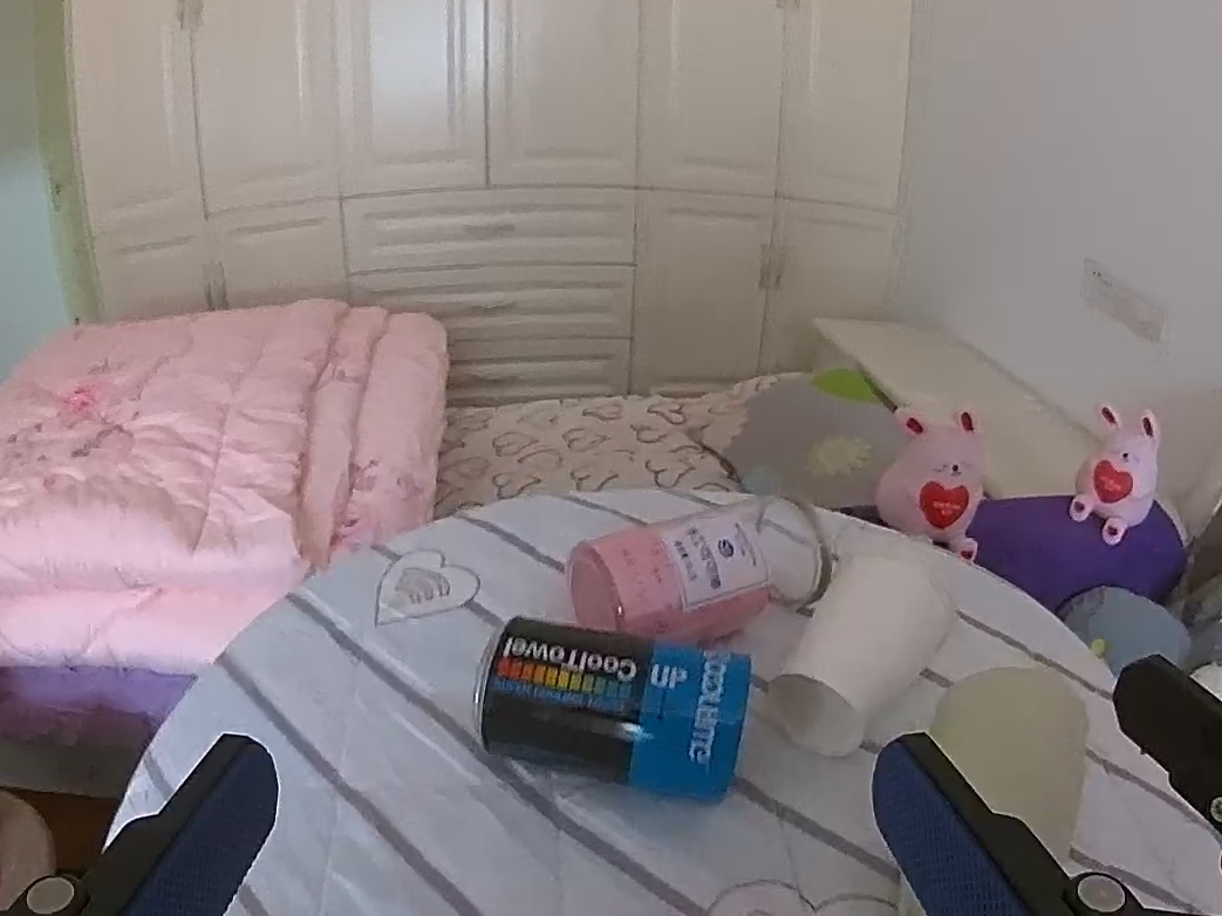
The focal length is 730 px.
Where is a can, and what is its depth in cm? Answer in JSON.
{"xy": [622, 705], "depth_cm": 27.9}
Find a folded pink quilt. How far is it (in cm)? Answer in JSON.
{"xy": [142, 500], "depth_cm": 77.7}
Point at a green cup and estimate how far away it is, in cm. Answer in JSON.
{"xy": [1015, 746], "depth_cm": 23.6}
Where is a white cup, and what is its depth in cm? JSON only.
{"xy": [868, 653], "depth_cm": 30.6}
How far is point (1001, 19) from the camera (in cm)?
113.9
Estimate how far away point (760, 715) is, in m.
0.342
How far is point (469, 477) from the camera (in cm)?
134.7
